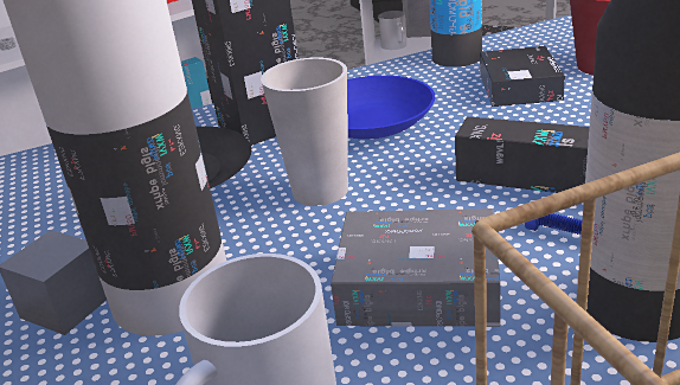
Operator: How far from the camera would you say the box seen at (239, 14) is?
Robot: About 66.2 cm.
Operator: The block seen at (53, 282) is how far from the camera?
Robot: About 48.8 cm.
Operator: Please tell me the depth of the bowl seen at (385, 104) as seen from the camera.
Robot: About 76.3 cm.
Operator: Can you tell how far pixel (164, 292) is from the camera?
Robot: About 47.6 cm.
